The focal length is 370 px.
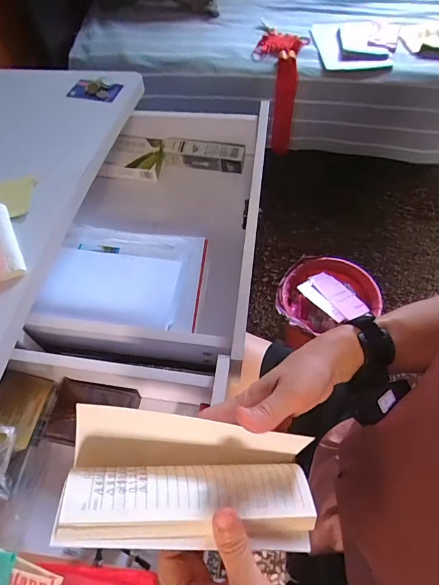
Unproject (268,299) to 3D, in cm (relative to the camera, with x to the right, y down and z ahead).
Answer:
(17.6, 2.4, 134.6)

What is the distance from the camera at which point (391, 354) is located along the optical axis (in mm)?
376

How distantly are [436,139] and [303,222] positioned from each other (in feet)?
1.671

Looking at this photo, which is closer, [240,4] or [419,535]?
[419,535]

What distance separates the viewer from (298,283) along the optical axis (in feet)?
3.423

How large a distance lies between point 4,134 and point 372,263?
1184mm

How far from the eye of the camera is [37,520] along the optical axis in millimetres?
459

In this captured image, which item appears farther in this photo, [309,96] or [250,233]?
[309,96]

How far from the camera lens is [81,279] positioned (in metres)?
0.566

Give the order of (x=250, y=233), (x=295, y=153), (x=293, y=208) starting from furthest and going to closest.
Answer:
1. (x=293, y=208)
2. (x=295, y=153)
3. (x=250, y=233)

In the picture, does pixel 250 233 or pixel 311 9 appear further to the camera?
pixel 311 9

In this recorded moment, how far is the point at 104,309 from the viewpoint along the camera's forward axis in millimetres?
543

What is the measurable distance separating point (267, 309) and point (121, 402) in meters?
0.876

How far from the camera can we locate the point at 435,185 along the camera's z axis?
1.489 metres

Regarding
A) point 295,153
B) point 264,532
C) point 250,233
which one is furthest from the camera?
point 295,153

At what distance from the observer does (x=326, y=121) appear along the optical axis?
1.203 m

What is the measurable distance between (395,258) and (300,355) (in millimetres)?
1187

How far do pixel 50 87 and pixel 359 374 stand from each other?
697 mm

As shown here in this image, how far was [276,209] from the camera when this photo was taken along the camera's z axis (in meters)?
1.473

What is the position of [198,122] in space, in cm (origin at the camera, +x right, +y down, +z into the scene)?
(-3.8, -31.3, 69.0)

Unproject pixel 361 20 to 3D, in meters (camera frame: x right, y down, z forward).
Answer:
(0.413, -0.793, 1.091)

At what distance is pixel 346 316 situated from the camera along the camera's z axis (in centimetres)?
95.4

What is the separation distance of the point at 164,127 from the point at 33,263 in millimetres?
394
